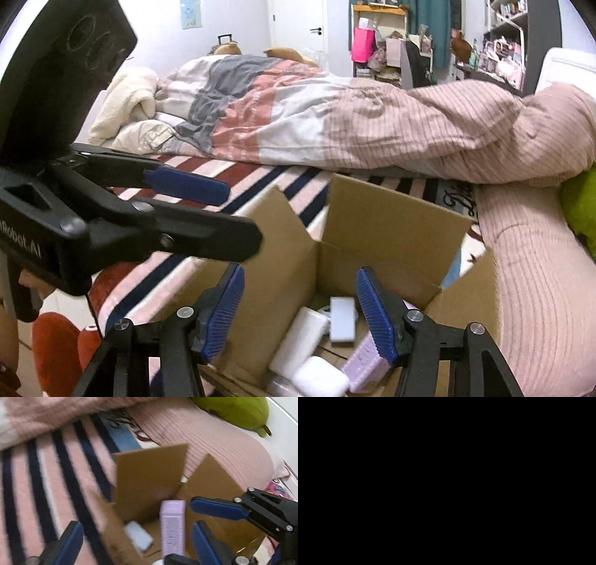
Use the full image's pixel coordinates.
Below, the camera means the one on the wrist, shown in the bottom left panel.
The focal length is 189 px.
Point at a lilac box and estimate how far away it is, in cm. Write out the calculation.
Location: (171, 527)
Opposite edges: (160, 528), (185, 528)
Size in pixels = 185 − 160 = 25 px
Actual size ≈ 4.1 cm
Distance = focal length × actual size / size in pixels = 189 × 4.1 / 25 = 31.0 cm
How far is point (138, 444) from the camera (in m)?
0.521
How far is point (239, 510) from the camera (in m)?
0.166
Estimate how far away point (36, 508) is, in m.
0.310
